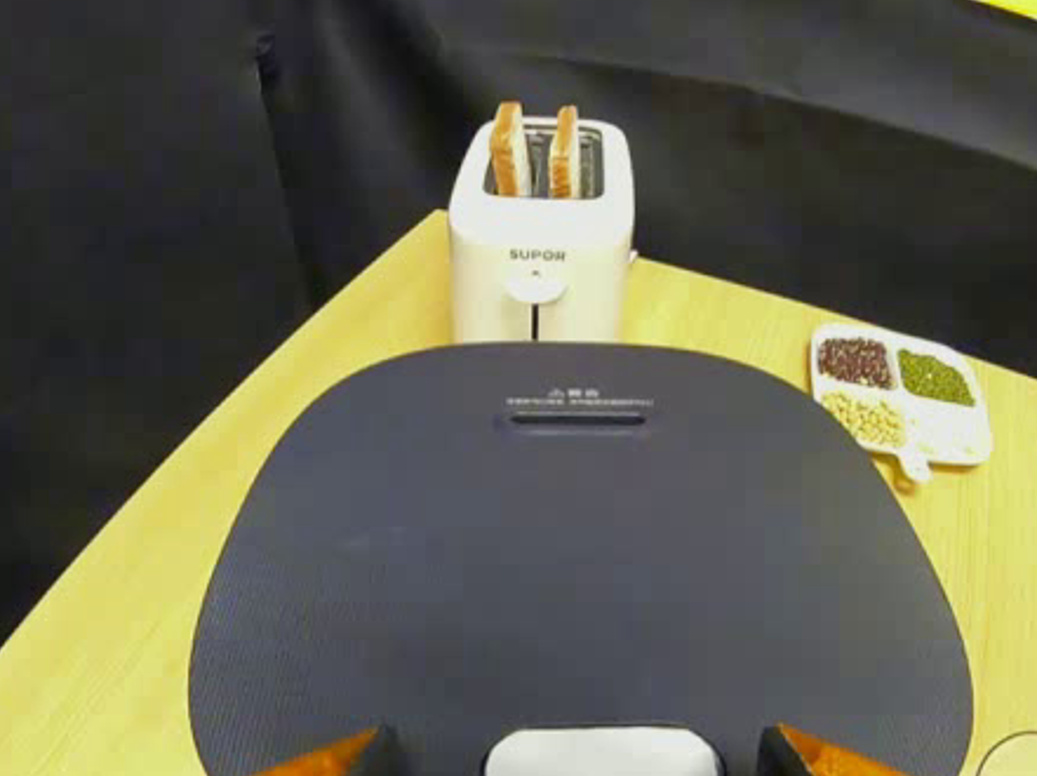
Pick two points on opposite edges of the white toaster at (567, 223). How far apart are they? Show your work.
Real size: about 11.2 cm
Opposite edges: (447, 223), (633, 223)
Size in the image = 633 - 447 = 186 px
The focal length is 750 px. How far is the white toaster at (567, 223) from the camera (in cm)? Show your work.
Distance = focal length * real size / size in the image = 750 * 11.2 / 186 = 45.2 cm
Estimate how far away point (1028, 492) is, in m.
0.494
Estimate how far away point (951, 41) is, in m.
0.517
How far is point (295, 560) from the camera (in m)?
0.167
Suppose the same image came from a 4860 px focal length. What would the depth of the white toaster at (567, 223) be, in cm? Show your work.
Distance = focal length * real size / size in the image = 4860 * 11.2 / 186 = 292.6 cm
